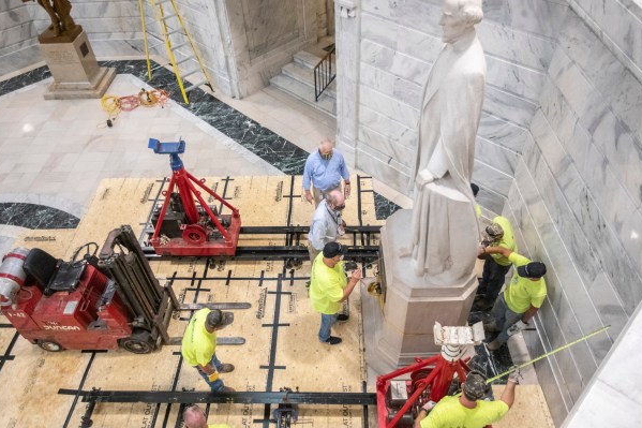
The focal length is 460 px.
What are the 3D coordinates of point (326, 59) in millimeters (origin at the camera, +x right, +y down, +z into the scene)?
(128, -3594, 10706)

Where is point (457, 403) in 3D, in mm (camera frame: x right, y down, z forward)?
(1083, 1509, 3605)

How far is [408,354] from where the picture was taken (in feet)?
16.7

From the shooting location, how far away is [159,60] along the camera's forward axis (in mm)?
11908

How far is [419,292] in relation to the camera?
4445mm

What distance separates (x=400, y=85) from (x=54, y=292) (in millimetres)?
5207

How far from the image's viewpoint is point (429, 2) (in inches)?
224

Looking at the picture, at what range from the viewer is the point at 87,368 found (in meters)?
5.52

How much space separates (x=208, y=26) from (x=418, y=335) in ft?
26.0

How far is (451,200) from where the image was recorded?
12.6ft

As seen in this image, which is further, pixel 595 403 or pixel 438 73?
pixel 438 73

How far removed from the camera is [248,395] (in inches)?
195

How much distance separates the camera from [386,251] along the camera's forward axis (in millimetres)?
4845

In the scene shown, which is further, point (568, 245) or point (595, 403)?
point (568, 245)

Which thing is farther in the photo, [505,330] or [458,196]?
[505,330]

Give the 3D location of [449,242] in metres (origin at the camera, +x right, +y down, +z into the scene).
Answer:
(1.20, 0.27, 4.23)

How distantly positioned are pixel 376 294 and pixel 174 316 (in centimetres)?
264

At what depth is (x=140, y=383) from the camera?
534 centimetres

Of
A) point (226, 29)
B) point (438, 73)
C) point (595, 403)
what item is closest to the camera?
point (595, 403)

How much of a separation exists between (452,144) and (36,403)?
5289 mm

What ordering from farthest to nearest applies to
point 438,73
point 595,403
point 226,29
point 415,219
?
point 226,29, point 415,219, point 438,73, point 595,403

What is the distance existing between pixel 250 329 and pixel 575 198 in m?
3.99

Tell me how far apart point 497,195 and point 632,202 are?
274 centimetres
